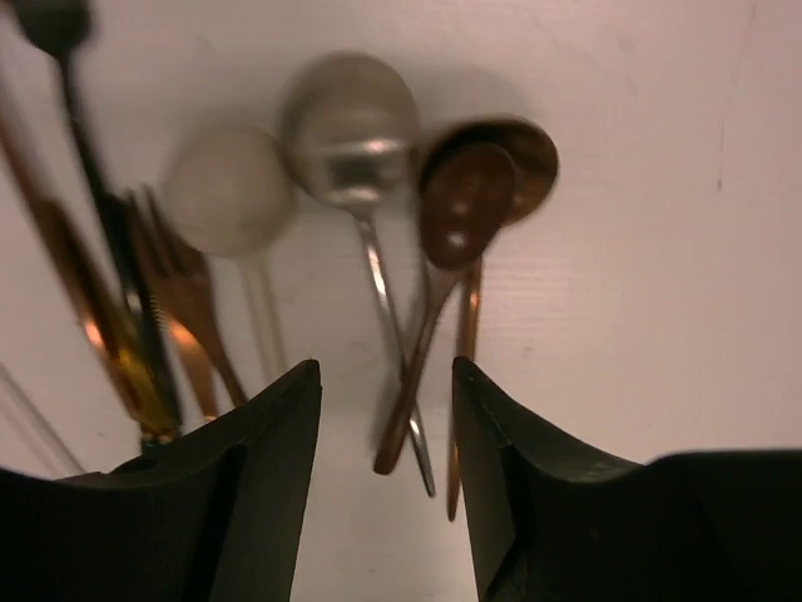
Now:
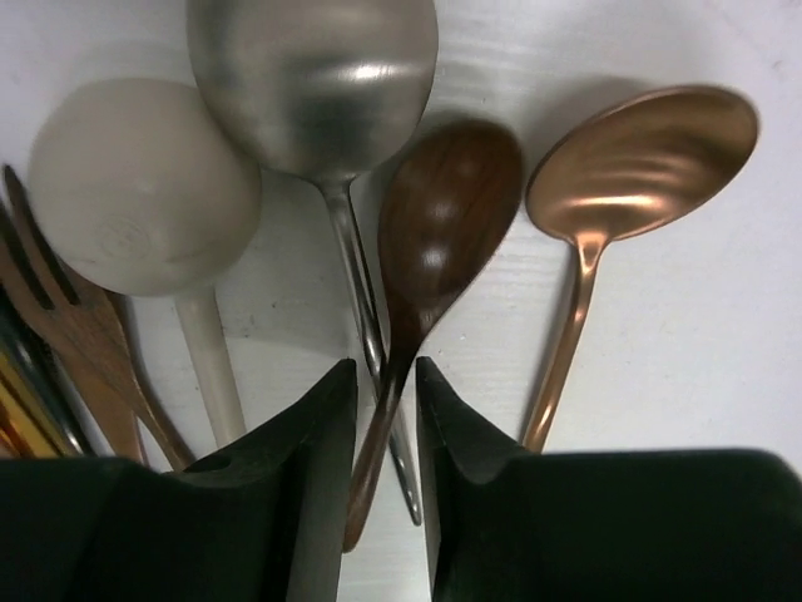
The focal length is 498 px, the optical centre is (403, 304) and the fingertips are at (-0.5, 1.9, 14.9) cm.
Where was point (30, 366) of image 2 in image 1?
[139, 311]
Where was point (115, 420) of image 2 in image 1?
[196, 363]
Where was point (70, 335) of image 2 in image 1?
[174, 295]
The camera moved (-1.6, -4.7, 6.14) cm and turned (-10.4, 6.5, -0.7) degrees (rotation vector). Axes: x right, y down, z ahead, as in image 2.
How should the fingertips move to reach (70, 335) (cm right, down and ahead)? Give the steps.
Match in image 1: (174, 295)
Lens distortion: small
With the camera's turn undone = (174, 295) rotated by (10.4, -6.5, 0.7) degrees = (96, 196)
Disparity in y = 196 - 335 = -139 px
Pixels from centre = 196 - 304 = -108 px
Depth = (focal length * move down - pixels from centre * move ahead) / disparity = (498 * (-4.7) - (-108) * 6.14) / (-139) = (-2340.6 - (-663.12)) / (-139) = -1677.48 / (-139) = 12.1 cm
Right of the camera = (x - centre x) * depth / focal length = (70 - 403) * 12.1 / 498 = -8.1 cm
Down from the camera = (y - centre y) * depth / focal length = (335 - 304) * 12.1 / 498 = 0.8 cm
From the fingertips = (right, down, depth) - fingertips = (-8.1, 0.8, 12.1) - (-0.5, 1.9, 14.9) = (-7.6, -1.1, -2.8) cm
Between the fingers? no
